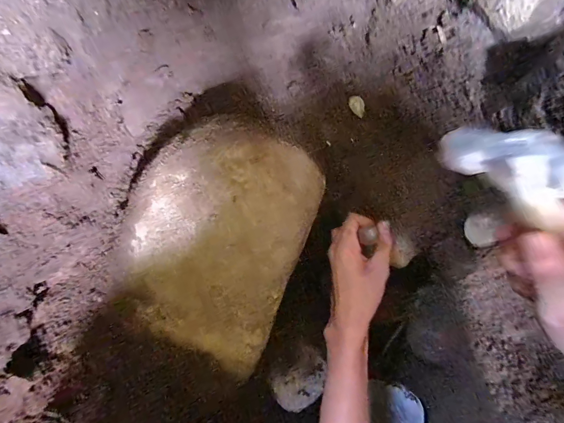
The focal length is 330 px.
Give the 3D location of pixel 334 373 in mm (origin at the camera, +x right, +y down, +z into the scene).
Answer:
(58, 177, 362)

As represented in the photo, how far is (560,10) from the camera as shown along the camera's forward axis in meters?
0.282

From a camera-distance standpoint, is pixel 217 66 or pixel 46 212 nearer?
pixel 46 212

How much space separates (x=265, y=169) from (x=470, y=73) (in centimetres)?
26.1

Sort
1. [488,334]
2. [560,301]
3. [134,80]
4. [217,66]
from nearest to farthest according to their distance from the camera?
[560,301] → [134,80] → [217,66] → [488,334]

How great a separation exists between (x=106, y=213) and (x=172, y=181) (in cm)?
13.9

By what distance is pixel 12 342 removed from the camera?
13.29 inches

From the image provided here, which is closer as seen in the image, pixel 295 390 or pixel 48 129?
pixel 48 129

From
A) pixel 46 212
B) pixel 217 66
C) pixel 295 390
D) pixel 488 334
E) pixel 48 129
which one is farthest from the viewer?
pixel 488 334

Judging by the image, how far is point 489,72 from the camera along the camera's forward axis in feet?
1.212

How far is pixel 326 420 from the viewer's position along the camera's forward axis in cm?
34.8

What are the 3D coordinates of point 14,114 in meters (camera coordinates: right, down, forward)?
(-0.211, -0.076, 0.260)

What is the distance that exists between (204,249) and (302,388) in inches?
10.23

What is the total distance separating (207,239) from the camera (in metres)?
0.358

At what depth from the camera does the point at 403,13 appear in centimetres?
35.6

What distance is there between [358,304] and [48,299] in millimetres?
385

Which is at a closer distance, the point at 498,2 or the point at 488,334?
the point at 498,2

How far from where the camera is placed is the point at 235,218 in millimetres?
345

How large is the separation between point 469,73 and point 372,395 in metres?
0.487

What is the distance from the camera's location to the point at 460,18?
1.131 feet

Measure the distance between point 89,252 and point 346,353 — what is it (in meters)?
0.341

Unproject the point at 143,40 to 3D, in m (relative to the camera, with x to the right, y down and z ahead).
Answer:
(-0.142, -0.174, 0.338)

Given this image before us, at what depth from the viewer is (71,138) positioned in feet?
1.107
